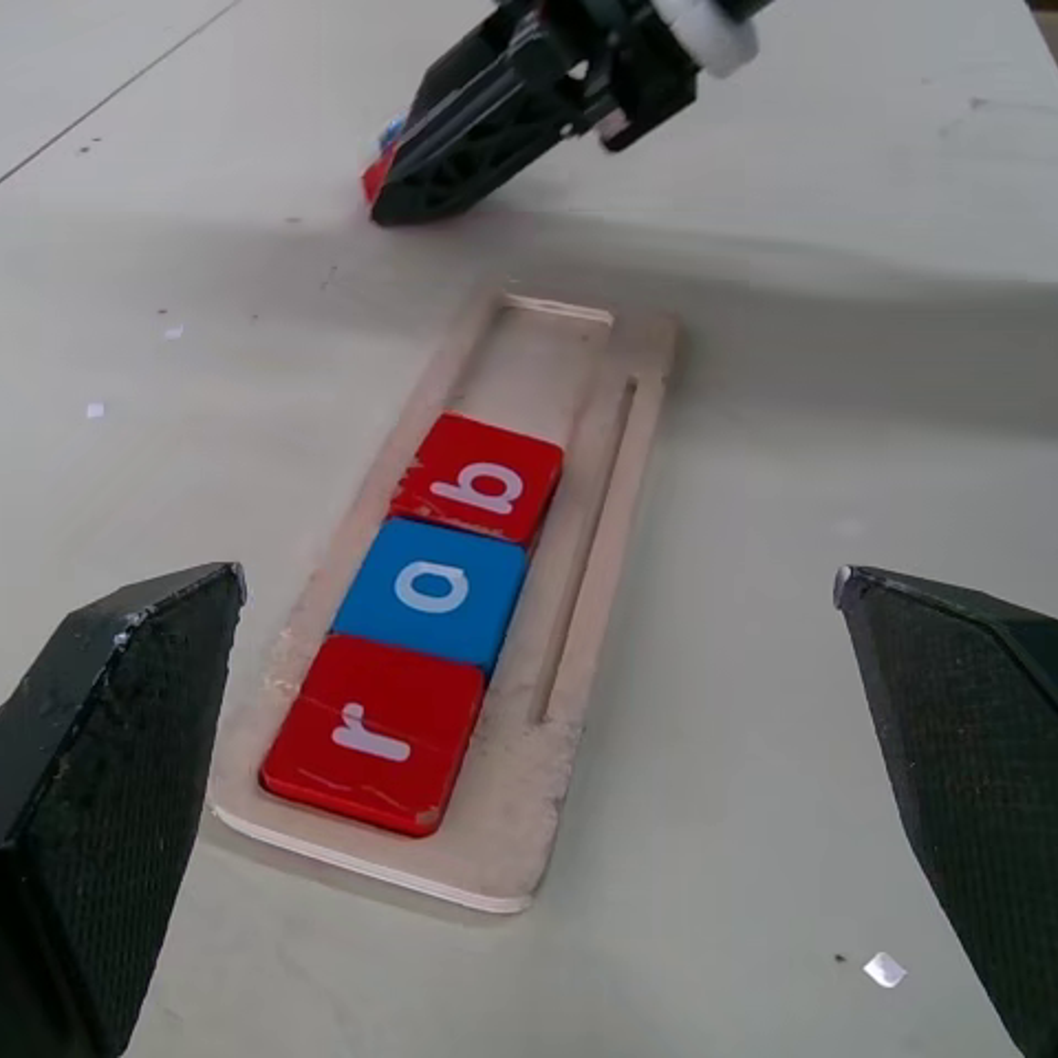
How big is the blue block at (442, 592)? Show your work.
Actual span ≈ 3.1 cm
Endpoints: (359, 571), (511, 610)
Apparent span = √((511 − 359)² + (610 − 571)²) = 157 px
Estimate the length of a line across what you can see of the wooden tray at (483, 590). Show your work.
Actual span ≈ 5.9 cm
Endpoints: (329, 551), (605, 621)
Apparent span = √((605 − 329)² + (621 − 551)²) = 285 px
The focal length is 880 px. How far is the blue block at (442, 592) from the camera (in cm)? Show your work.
Depth = focal length × actual span / apparent span = 880 × 3.1 / 157 = 17.4 cm
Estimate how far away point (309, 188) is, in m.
0.299
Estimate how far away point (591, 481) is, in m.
0.202
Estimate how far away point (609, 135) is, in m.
0.259
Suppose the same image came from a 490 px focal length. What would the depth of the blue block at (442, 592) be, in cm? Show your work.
Depth = focal length × actual span / apparent span = 490 × 3.1 / 157 = 9.7 cm
